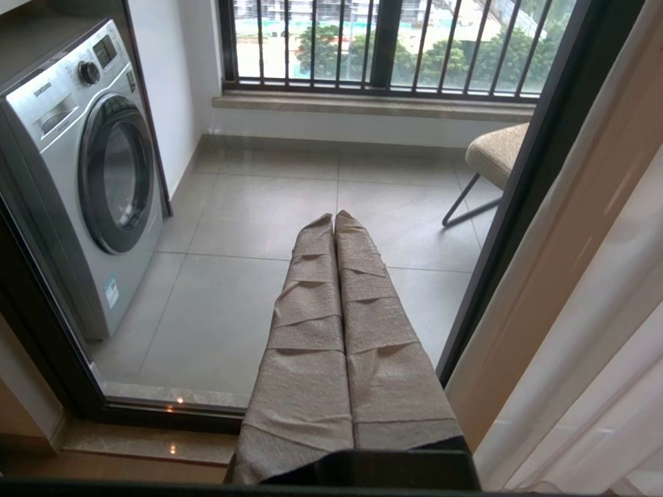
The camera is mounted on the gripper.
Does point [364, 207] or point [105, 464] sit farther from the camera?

point [364, 207]

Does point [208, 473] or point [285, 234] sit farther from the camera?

point [285, 234]

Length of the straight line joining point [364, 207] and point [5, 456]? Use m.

1.310m

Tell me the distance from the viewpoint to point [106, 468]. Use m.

0.993m

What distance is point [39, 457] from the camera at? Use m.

1.003m

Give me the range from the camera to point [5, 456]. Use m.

0.996m

